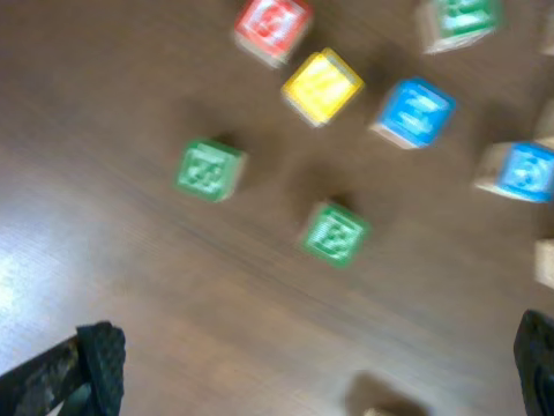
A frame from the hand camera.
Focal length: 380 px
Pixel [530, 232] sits 0.25 m from the camera.
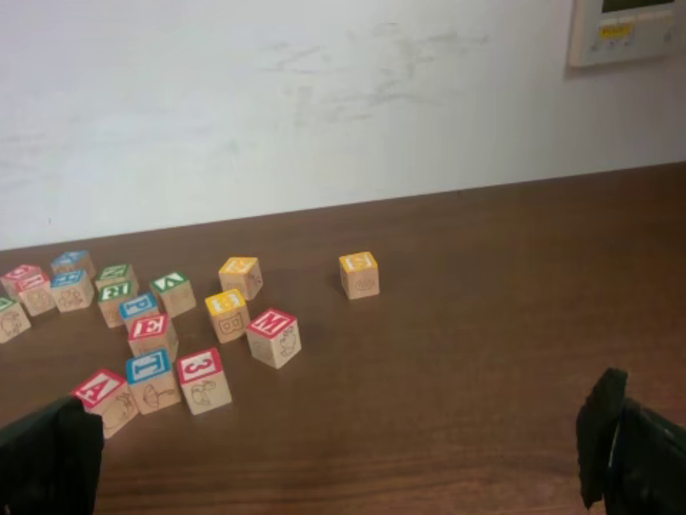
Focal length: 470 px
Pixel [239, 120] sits 0.56 m from the camera.
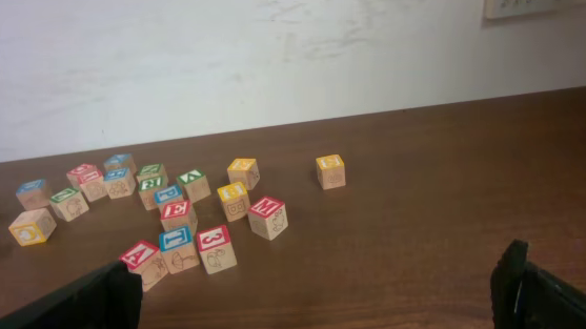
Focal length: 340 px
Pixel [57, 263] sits 0.38 m from the camera.
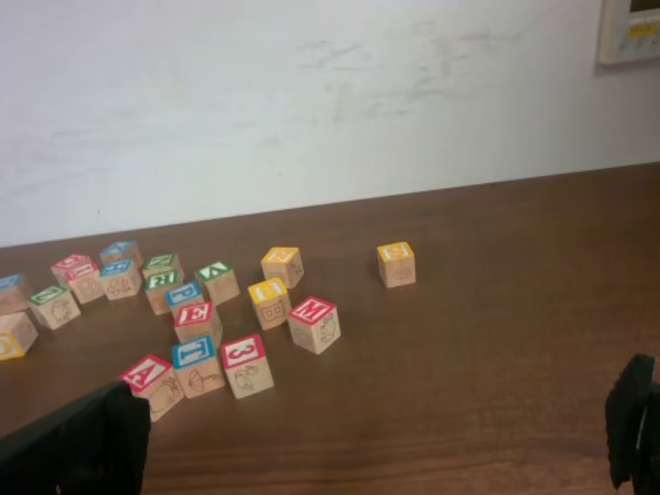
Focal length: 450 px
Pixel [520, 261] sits 0.44 m from the camera.
